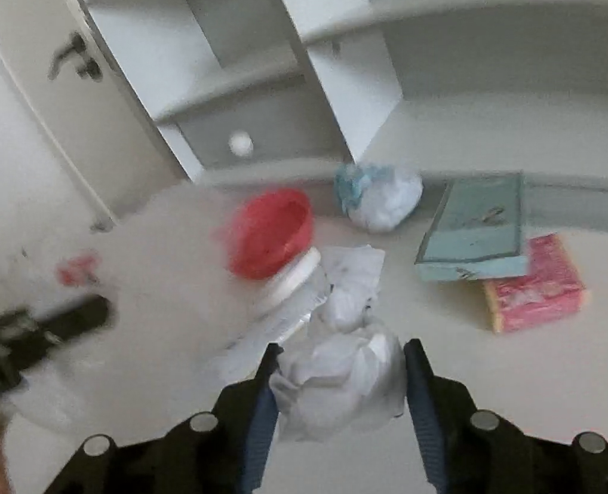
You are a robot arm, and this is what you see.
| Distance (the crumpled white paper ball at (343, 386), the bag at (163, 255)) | 35.3cm |
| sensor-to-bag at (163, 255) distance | 40.3cm |
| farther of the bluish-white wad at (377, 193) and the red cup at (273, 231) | the red cup |
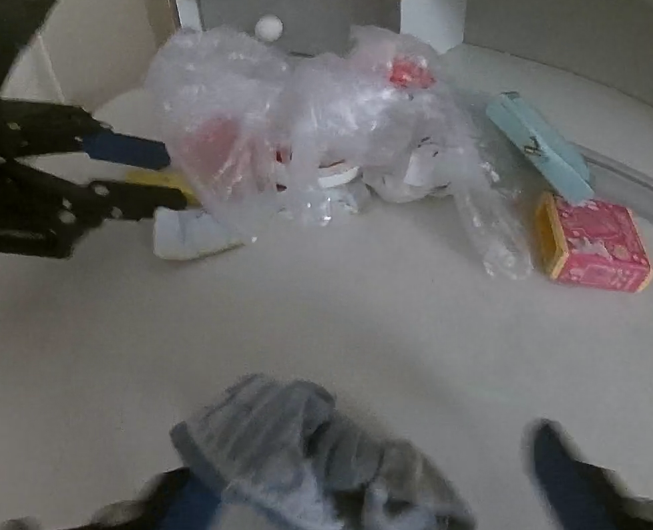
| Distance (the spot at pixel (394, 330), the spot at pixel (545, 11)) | 37.4cm |
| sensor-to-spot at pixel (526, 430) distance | 12.8cm |
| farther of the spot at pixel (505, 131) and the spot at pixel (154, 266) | the spot at pixel (154, 266) |
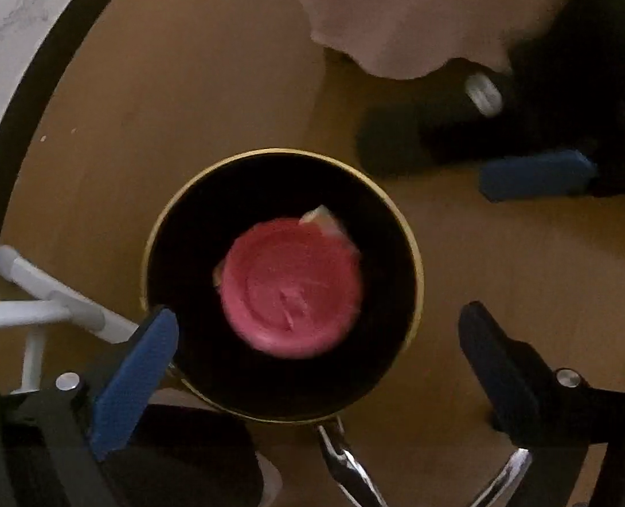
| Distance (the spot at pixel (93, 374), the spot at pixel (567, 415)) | 11.0cm |
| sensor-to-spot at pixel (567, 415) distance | 5.6cm |
